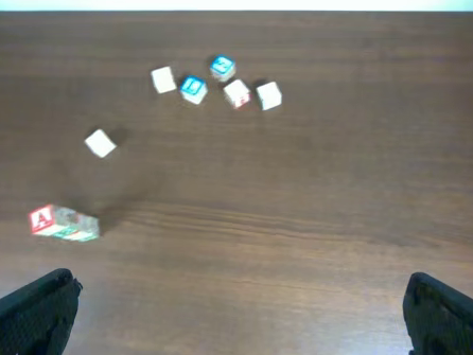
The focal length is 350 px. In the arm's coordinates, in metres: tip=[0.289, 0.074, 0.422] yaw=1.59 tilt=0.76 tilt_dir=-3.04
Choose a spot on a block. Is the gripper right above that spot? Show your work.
Block: pixel (56, 222)
Going straight down, the gripper lands at: (263, 281)
Offset right in the image ≈ -0.262 m
Offset up in the image ≈ 0.072 m
Image right, in the arm's axes = (cos(yaw), sin(yaw)) = (cos(1.59), sin(1.59)) = (-0.019, 1.000)
Image up, in the arm's axes = (-sin(yaw), cos(yaw)) = (-1.000, -0.019)
Move = offset right × image right + offset up × image up = -0.262 × (-0.019, 1.000) + 0.072 × (-1.000, -0.019) = (-0.067, -0.263) m
Target = tip + move = (0.289, 0.074) + (-0.067, -0.263) = (0.222, -0.189) m
Distance to move = √((-0.067)² + (-0.263)²) = 0.271 m
Lined up (within 0.02 m)? 0.271 ≥ 0.02, so no
